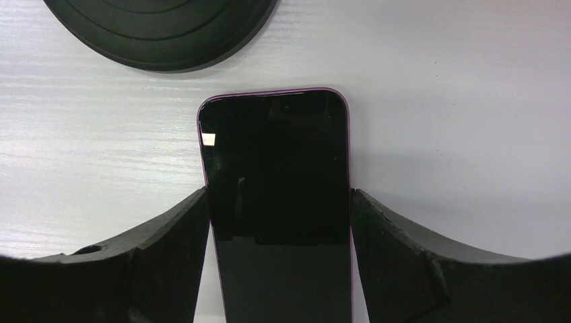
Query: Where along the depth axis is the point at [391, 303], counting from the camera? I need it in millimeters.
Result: About 92 millimeters from the camera.
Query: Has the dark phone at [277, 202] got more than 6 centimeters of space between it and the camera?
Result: yep
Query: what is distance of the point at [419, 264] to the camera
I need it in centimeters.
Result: 7.3 centimeters, roughly.
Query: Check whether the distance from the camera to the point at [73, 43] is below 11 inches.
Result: yep
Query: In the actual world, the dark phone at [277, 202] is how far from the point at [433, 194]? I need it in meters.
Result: About 0.082 meters, straight-line.
